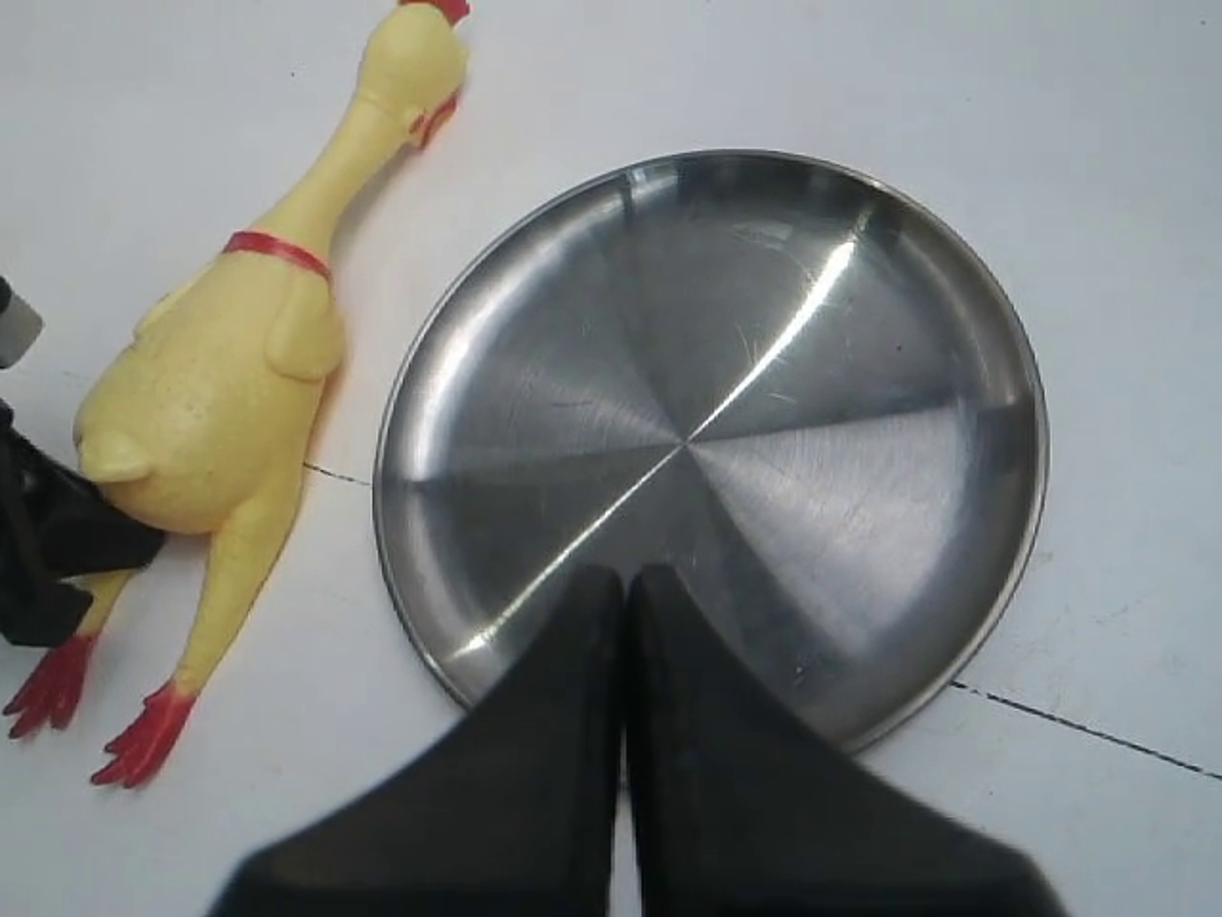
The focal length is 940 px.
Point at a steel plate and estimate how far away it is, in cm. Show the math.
Position in the image: (764, 383)
Edge pixels: (389, 404), (1047, 478)
Apparent size = √((1047 − 389)² + (478 − 404)²) = 662 px
Physical size ≈ 27.2 cm
Depth = focal length × physical size / apparent size = 940 × 27.2 / 662 = 38.6 cm
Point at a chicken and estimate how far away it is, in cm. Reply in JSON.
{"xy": [212, 383], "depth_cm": 38.0}
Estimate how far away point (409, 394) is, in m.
0.429
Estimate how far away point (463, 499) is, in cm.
40.7
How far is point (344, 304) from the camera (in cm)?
47.4
